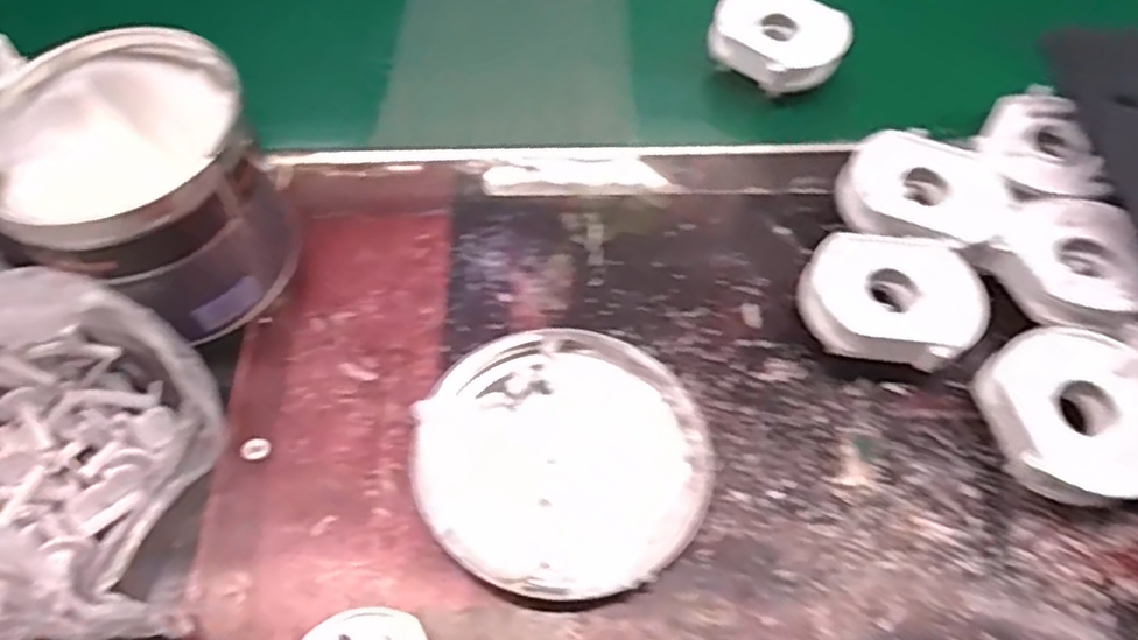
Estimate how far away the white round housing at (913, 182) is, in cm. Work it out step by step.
Edge pixels: (838, 174), (1013, 198)
Physical size ≈ 8.7 cm
Size in pixels = sqrt((1013 - 838)^2 + (198 - 174)^2) = 177 px
Focal length ≈ 790 px
Distance = focal length * physical size / size in pixels = 790 * 8.7 / 177 = 38.8 cm
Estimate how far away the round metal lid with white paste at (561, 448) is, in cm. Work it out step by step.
Edge pixels: (409, 465), (713, 465)
Physical size ≈ 13.9 cm
Size in pixels = 713 - 409 = 304 px
Distance = focal length * physical size / size in pixels = 790 * 13.9 / 304 = 36.1 cm
